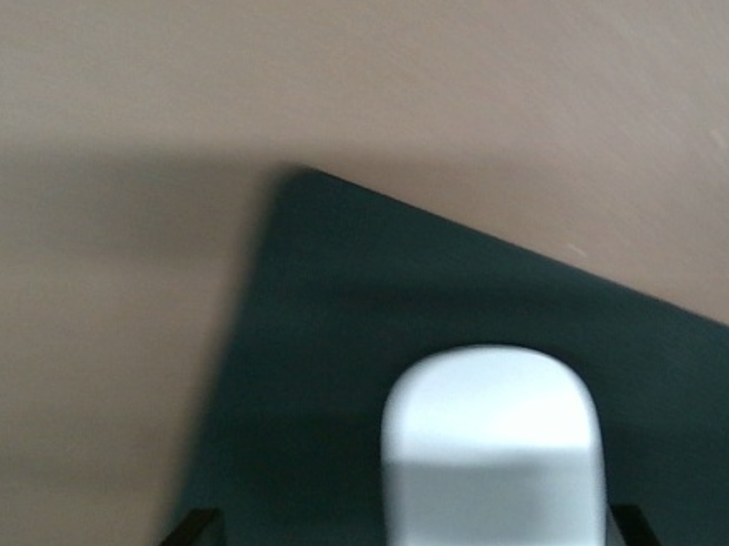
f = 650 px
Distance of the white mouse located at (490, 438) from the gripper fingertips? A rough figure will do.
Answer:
3 centimetres.
